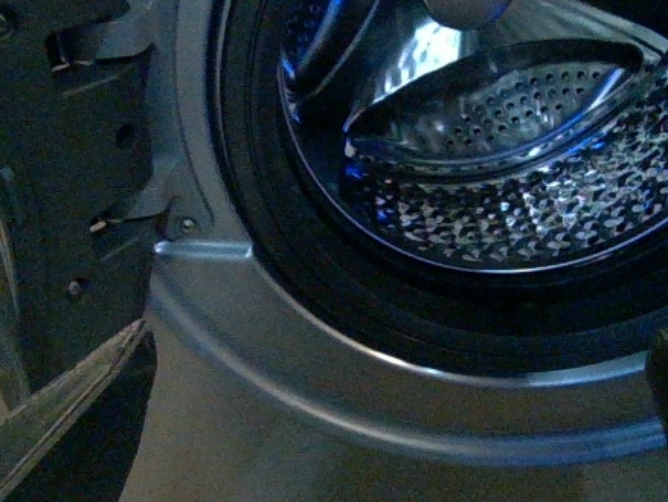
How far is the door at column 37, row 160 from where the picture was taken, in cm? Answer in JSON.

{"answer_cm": 24.2}

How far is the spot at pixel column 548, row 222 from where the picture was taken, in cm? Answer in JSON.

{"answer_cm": 63.1}

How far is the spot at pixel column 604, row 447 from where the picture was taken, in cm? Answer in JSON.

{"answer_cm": 44.1}

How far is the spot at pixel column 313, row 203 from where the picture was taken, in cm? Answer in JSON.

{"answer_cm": 39.9}

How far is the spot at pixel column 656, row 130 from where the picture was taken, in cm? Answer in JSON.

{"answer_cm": 68.9}

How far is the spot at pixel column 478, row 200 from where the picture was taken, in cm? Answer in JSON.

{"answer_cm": 67.7}

